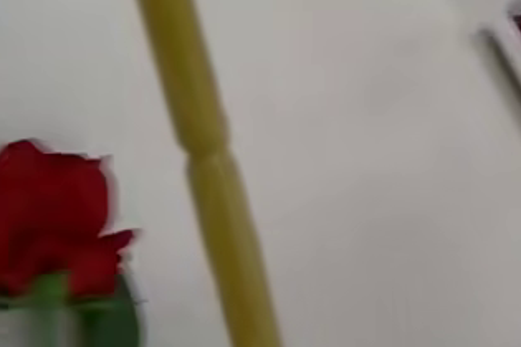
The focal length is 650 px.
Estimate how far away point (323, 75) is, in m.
0.55
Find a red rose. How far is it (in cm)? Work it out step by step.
Pixel: (10, 218)
Edge pixels: (22, 293), (27, 141)
Size in the image = √((27 − 22)² + (293 − 141)²) = 152 px
Physical size ≈ 6.4 cm
Depth = focal length × physical size ÷ size in the image = 650 × 6.4 ÷ 152 = 27.4 cm
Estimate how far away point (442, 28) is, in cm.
74.0
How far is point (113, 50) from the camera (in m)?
0.41
